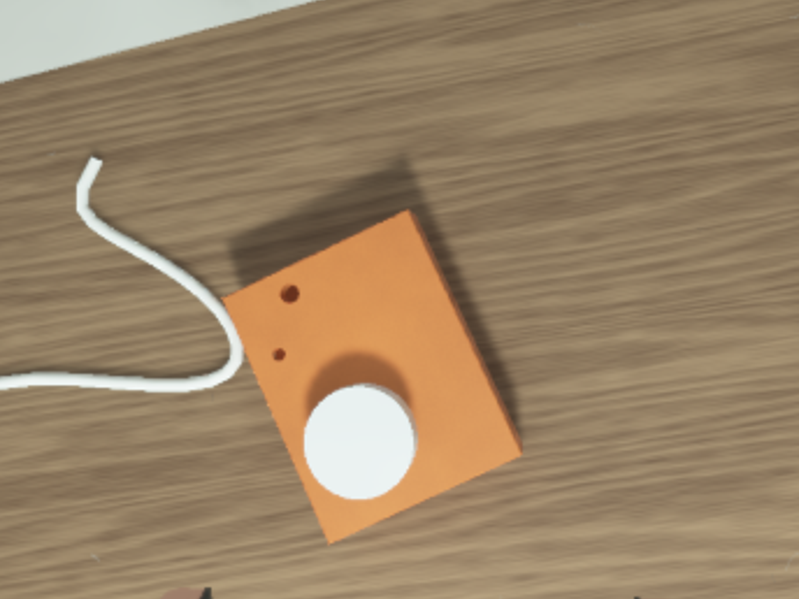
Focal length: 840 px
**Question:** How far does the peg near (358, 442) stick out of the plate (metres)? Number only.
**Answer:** 0.012

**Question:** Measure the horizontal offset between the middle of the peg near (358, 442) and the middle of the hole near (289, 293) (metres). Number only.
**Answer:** 0.055

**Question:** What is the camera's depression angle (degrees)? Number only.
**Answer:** 82

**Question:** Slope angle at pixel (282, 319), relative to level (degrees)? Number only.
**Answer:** 0

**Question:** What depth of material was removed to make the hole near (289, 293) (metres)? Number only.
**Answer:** 0.007

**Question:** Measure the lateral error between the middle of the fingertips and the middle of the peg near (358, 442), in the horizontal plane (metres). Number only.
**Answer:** 0.036

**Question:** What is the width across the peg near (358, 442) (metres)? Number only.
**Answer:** 0.036

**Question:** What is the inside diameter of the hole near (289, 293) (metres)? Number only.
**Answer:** 0.007

